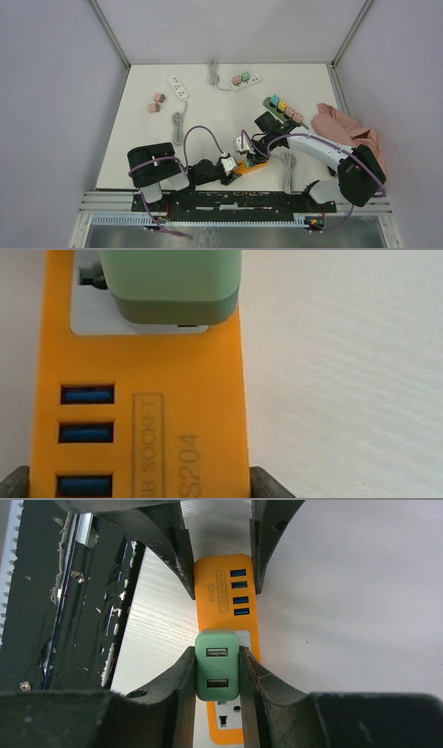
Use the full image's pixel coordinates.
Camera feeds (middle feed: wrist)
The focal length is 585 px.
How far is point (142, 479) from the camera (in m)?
0.126
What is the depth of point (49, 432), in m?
0.132
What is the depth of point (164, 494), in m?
0.125
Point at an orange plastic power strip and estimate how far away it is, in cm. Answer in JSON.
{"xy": [144, 486], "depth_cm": 12.6}
